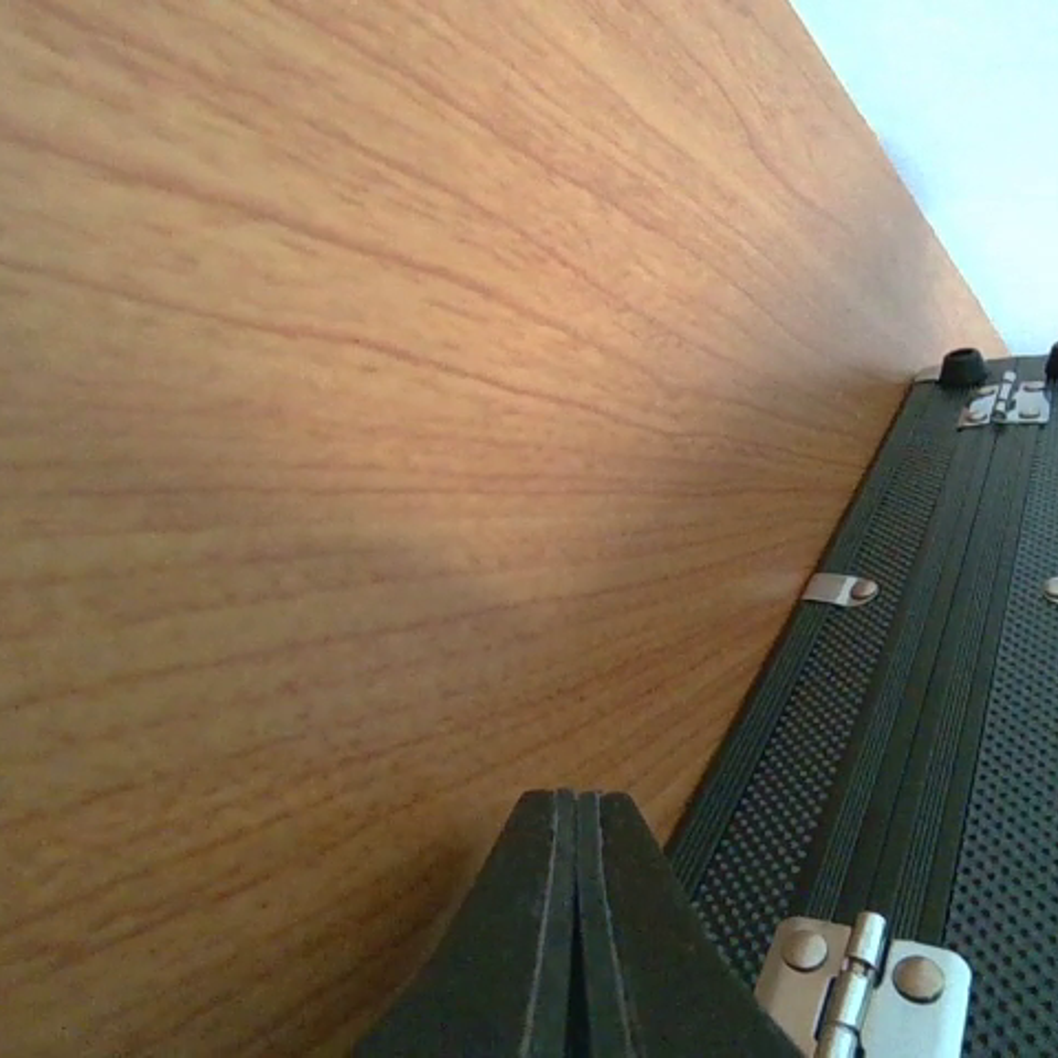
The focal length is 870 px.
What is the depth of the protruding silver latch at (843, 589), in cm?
18.6
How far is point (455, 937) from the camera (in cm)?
6.1
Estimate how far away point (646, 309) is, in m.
0.14
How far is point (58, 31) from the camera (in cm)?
6.1
